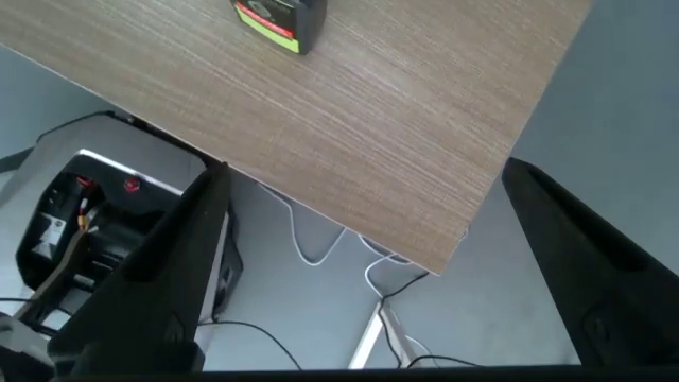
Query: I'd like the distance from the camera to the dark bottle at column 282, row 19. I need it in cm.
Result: 22.7 centimetres
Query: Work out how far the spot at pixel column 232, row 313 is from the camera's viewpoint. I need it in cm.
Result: 108.9 centimetres
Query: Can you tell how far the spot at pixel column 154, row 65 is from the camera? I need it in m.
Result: 0.280 metres
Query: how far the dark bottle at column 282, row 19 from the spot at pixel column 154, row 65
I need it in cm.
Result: 12.5 centimetres
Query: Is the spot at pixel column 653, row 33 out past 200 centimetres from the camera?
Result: No
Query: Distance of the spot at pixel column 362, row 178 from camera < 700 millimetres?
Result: Yes
